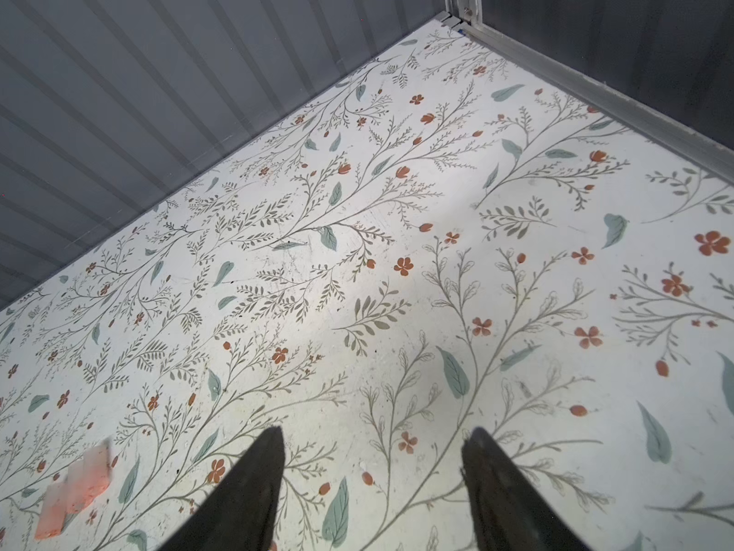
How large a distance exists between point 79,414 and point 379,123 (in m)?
0.437

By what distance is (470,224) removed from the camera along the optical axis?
0.834ft

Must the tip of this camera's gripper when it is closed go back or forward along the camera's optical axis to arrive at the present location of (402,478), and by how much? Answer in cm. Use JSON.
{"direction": "forward", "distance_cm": 9.6}

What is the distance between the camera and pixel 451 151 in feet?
0.985

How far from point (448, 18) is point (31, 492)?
69.9 cm

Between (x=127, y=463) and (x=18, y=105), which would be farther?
(x=18, y=105)

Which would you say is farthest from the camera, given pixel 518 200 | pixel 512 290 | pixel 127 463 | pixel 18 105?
pixel 18 105

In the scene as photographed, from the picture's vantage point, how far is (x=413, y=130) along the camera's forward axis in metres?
0.336

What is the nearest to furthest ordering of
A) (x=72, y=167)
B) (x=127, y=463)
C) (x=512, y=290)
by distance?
(x=512, y=290), (x=127, y=463), (x=72, y=167)

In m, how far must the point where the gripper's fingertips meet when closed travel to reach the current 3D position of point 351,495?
0.132

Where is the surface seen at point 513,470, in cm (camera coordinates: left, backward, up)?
(-3.5, -7.4, -4.4)

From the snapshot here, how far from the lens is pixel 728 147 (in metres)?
0.212

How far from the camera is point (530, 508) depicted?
0.064 meters

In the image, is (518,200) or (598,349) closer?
(598,349)

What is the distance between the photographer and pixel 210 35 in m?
0.397

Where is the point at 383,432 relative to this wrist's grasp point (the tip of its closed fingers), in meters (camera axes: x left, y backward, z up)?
(-0.010, -0.113, -0.050)

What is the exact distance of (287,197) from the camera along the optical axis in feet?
1.204

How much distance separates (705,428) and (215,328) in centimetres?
35.8

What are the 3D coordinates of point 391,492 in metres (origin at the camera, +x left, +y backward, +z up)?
(-0.015, -0.191, -0.124)

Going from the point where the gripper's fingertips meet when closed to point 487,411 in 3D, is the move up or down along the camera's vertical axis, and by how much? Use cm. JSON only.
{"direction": "down", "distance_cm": 3.0}

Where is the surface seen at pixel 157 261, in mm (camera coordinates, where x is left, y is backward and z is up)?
(272, -407, 18)

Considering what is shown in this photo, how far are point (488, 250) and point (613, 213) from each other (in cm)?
8.7

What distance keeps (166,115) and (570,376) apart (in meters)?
0.553

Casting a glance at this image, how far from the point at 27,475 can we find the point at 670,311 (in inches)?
21.91

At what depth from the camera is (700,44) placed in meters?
0.224

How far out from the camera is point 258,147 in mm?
446

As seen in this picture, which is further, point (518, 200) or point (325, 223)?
point (325, 223)
